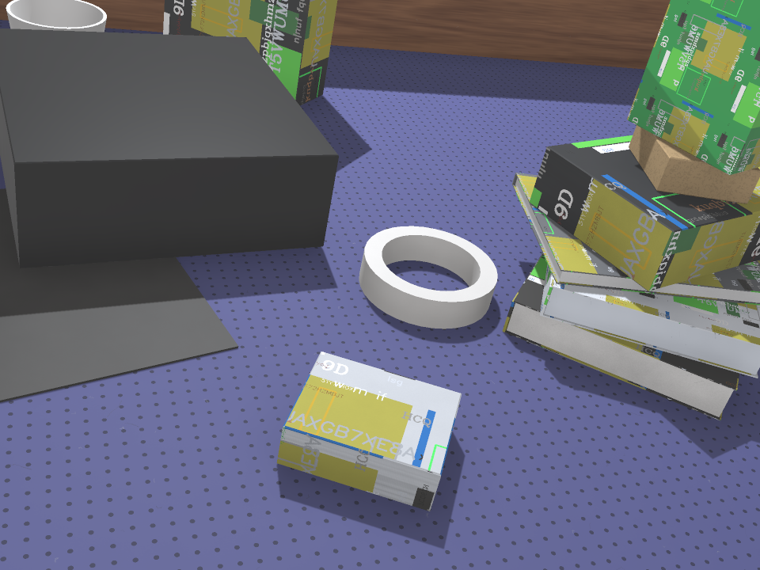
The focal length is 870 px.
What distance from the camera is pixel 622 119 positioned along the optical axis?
1057mm

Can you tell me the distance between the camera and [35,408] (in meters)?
0.492

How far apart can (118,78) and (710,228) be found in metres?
0.457

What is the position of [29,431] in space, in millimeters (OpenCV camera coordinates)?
(-192, 80, 477)

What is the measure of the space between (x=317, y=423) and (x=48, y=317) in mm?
201

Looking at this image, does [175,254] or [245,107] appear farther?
[245,107]

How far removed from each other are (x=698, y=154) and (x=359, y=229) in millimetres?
270

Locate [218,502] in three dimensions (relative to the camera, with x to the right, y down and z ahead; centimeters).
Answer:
(-8.6, 11.5, 46.0)

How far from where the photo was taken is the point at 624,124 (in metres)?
1.044

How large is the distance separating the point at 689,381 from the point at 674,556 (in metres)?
0.147

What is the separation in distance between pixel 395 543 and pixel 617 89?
853 mm

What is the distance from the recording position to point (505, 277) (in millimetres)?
703

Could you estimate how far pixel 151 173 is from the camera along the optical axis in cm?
59.0

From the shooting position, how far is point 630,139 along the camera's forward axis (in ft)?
2.256

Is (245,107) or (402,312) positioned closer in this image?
(402,312)

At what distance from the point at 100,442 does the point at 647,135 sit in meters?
0.434

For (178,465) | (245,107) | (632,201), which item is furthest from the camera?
(245,107)

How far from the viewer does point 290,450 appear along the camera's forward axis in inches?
18.97

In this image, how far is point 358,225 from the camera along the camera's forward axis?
72.9cm

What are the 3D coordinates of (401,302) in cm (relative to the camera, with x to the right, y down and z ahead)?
(1.5, 1.2, 61.9)

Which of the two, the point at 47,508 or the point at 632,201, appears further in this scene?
the point at 632,201

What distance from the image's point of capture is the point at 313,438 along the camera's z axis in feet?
1.553

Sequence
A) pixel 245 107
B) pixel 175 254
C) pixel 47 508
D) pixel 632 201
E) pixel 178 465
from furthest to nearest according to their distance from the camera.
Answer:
pixel 245 107 → pixel 175 254 → pixel 632 201 → pixel 178 465 → pixel 47 508
